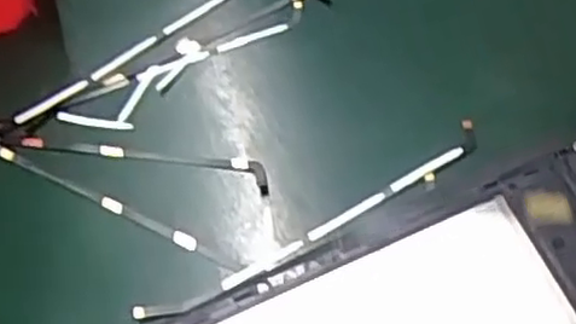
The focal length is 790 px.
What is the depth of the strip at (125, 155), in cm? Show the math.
Edges: (23, 137), (268, 184)
Real size ≈ 10.1 cm
Size in the image = sqrt((268 - 23)^2 + (184 - 137)^2) = 249 px
Depth = focal length * real size / size in the image = 790 * 10.1 / 249 = 32.0 cm
